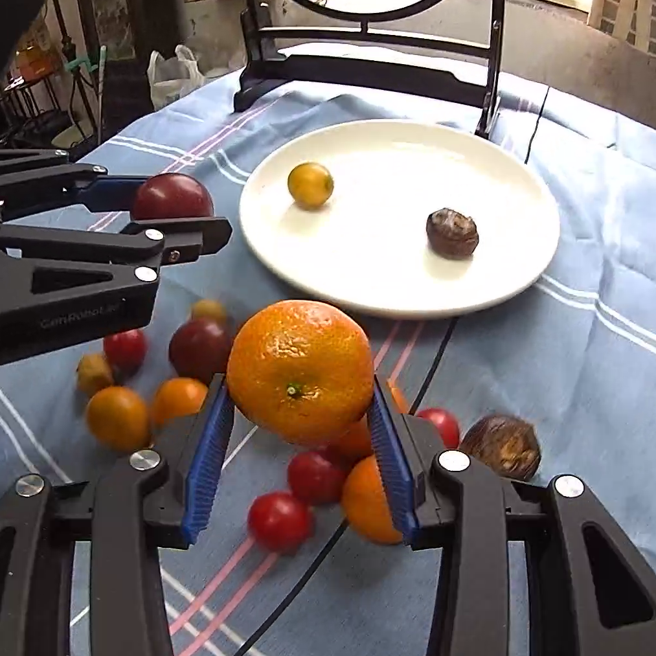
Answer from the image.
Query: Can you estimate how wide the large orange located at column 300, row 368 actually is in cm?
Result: 4.1
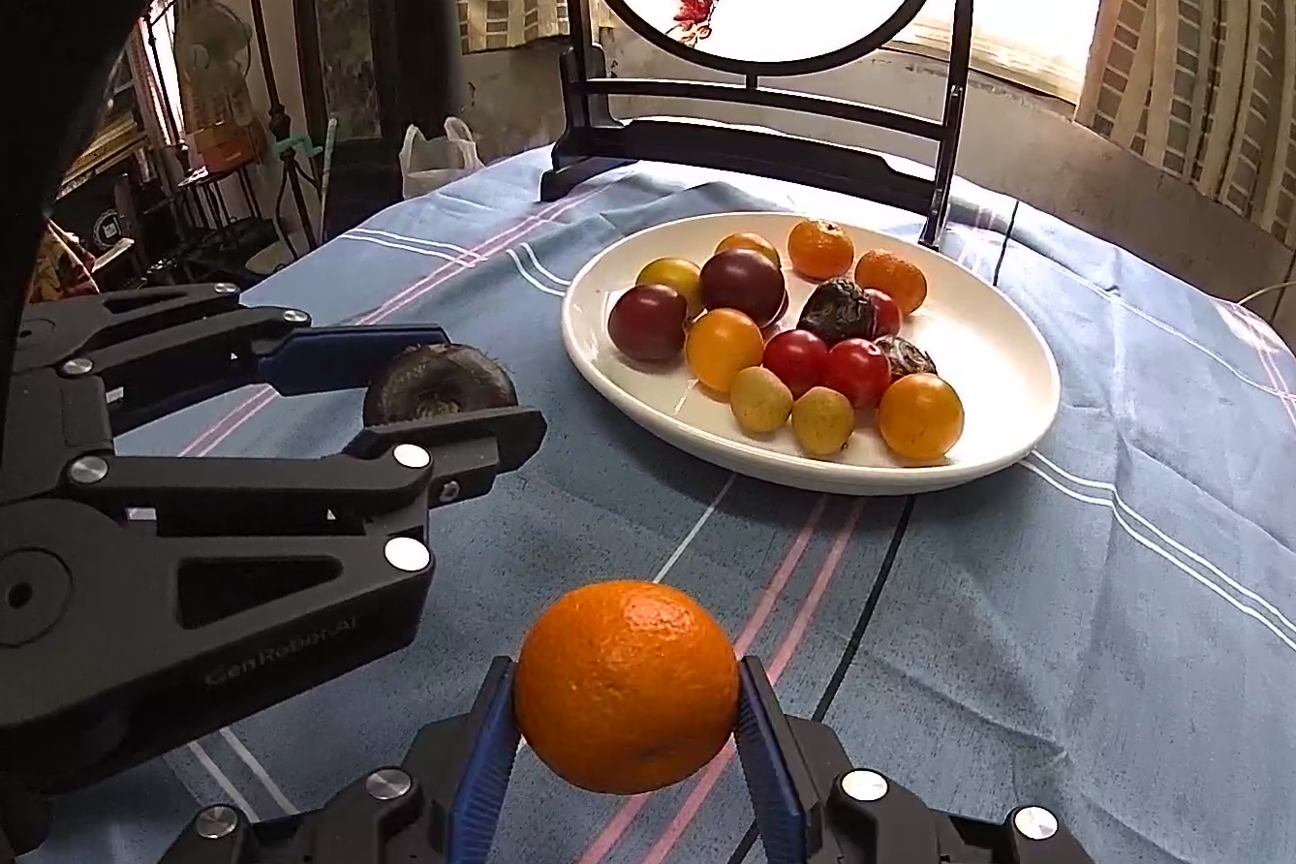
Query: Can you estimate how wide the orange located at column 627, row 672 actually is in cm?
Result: 4.2
